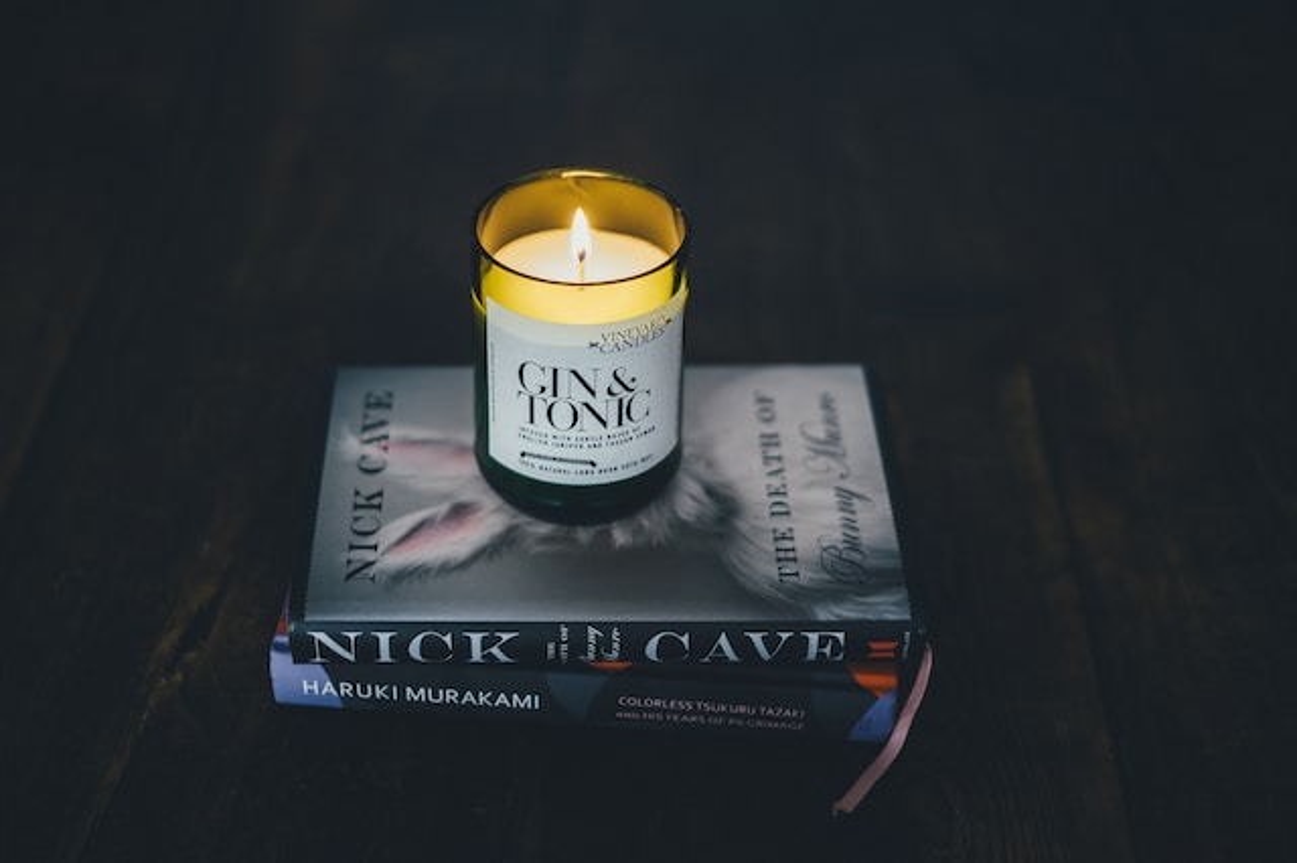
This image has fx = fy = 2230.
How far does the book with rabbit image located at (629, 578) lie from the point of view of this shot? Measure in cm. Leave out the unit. 75.3
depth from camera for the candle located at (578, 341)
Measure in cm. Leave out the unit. 72.8
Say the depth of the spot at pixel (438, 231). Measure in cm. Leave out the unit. 101.4
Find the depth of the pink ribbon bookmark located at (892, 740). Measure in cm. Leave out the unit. 74.8
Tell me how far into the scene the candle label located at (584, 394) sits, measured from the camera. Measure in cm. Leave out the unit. 74.0
